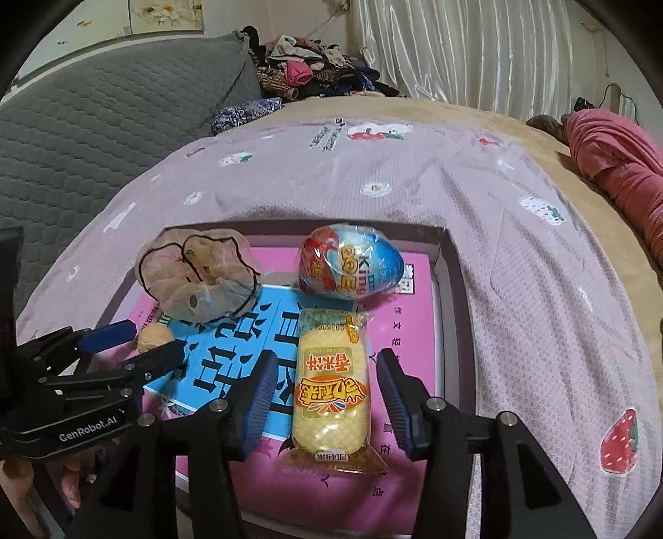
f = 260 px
Question: Which of the two, the tray near (452, 290) or the rice-cracker packet near (332, 390), is further from the camera?
Answer: The tray

Question: Estimate the distance that separates the rice-cracker packet near (332, 390) and the tray near (452, 290). A rough figure will do.
Answer: 11 centimeters

Question: How far off is the spot at pixel (136, 282) from the spot at pixel (144, 215)? A rough figure will do.
Answer: 21 centimeters

Question: Which is farther from the spot the photo was taken from, the spot at pixel (144, 215) or the spot at pixel (382, 83)?
Answer: The spot at pixel (382, 83)

Question: Estimate depth: the spot at pixel (189, 209). A rough figure will do.
Answer: 32 centimeters

Question: How much farther away does the spot at pixel (534, 242) sit than the spot at pixel (318, 364)? A rough figure will do.
Answer: 7 centimeters

